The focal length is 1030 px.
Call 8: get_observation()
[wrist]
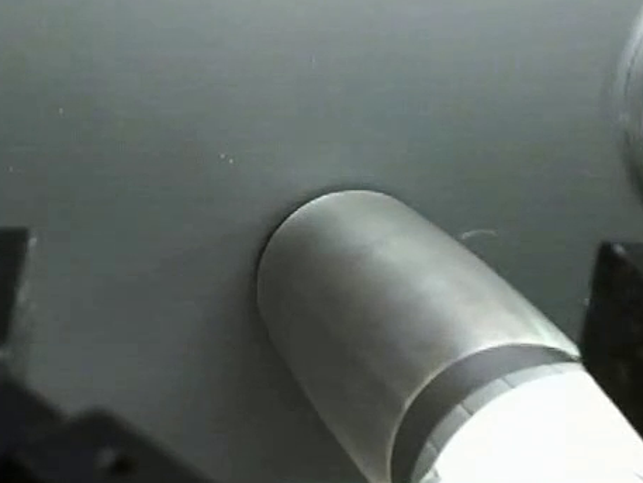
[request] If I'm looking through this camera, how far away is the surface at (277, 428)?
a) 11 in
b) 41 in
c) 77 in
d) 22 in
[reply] d
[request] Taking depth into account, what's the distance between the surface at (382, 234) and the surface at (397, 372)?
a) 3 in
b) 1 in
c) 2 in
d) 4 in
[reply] d
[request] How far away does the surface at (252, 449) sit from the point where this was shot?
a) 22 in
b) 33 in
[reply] a
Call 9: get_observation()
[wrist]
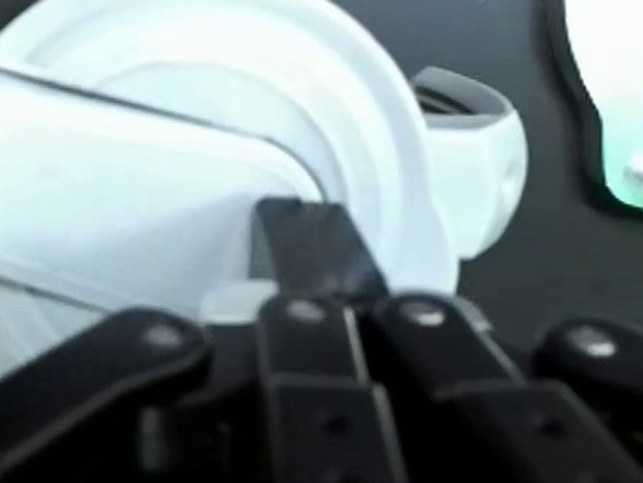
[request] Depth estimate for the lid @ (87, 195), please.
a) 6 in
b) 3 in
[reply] a
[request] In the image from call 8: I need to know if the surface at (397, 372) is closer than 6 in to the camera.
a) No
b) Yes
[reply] a
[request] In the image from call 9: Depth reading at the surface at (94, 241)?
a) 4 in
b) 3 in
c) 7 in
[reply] c
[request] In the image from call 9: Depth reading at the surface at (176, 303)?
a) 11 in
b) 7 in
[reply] b
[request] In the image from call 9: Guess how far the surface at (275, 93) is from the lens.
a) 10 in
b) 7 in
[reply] b
